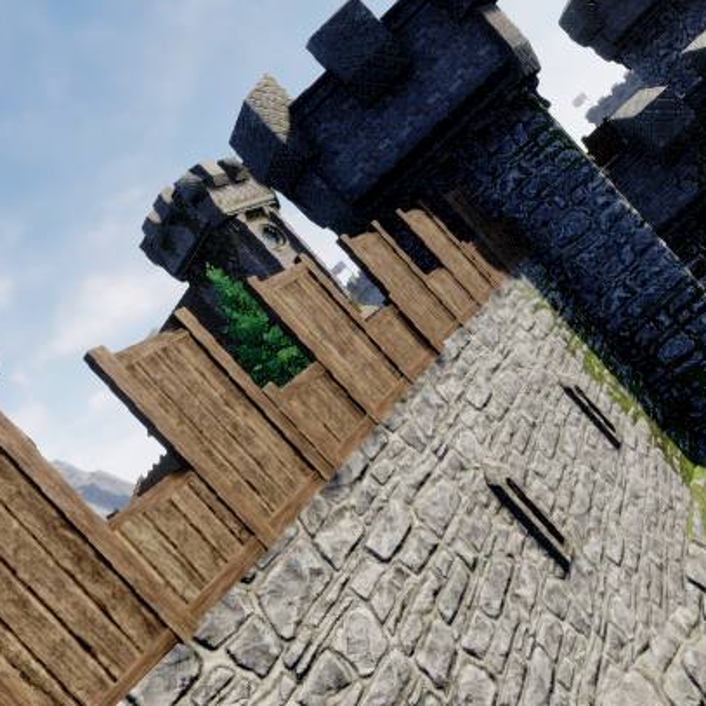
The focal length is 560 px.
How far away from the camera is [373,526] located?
5.56 metres

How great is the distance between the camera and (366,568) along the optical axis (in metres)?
5.25

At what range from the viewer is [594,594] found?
6.96 m

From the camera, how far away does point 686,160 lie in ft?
52.8

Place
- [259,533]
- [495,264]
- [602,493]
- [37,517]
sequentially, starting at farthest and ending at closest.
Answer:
[495,264]
[602,493]
[259,533]
[37,517]

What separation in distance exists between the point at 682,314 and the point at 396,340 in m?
8.50

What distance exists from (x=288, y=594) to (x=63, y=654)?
163 centimetres

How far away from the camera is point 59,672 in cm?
360

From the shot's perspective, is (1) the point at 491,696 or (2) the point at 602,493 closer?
(1) the point at 491,696

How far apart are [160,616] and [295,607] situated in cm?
110

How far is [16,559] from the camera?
3797mm

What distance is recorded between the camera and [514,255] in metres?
11.7

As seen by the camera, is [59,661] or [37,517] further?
[37,517]

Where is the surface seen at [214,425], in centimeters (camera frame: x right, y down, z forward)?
(-122, 65, 515)

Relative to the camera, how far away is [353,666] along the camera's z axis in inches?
183

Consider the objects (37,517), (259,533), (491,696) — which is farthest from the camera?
(491,696)

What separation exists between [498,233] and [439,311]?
417 cm

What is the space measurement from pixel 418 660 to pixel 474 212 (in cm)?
904

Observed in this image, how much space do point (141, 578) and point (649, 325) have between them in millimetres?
11940

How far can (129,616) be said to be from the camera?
3.96 metres

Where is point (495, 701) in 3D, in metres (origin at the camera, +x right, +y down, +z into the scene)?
(1.37, 3.32, 5.23)

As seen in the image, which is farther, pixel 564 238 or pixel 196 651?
pixel 564 238

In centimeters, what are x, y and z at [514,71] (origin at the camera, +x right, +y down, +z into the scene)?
(359, -622, 1188)
